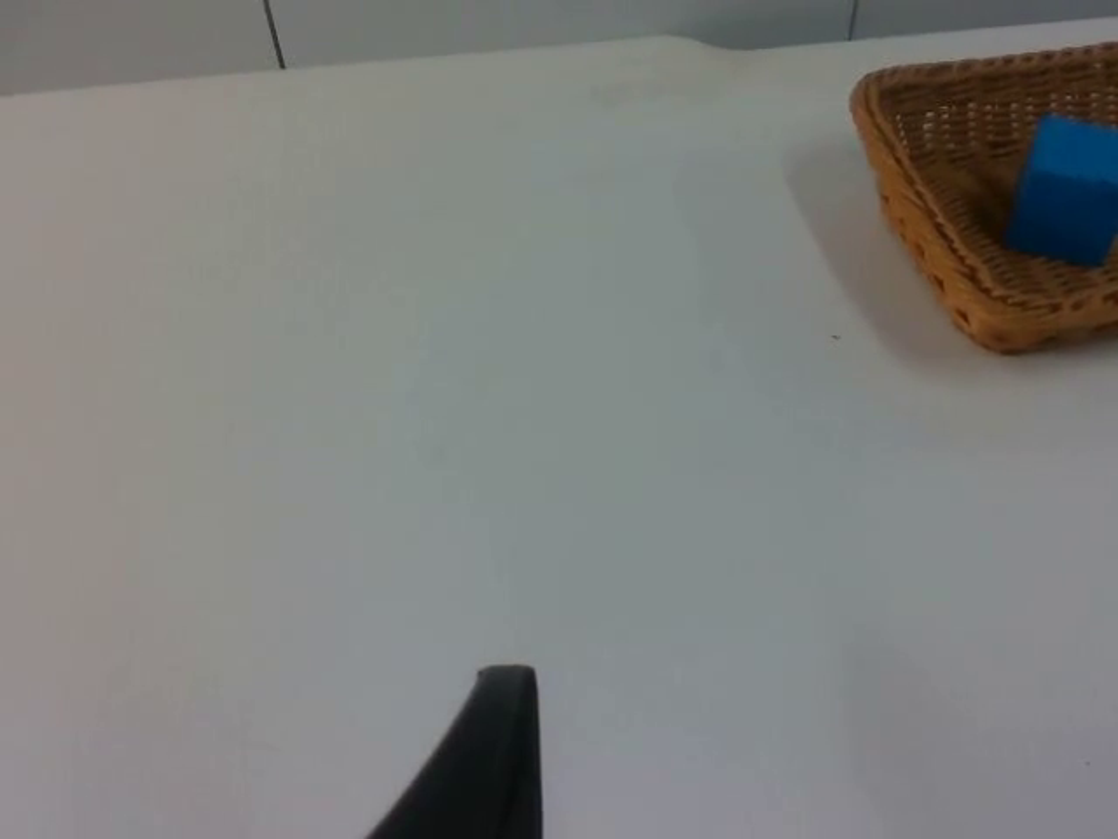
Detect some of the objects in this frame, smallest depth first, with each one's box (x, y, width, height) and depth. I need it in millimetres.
- blue cube: [1004, 115, 114, 152]; 540 mm
- brown wicker basket: [851, 44, 267, 309]; 617 mm

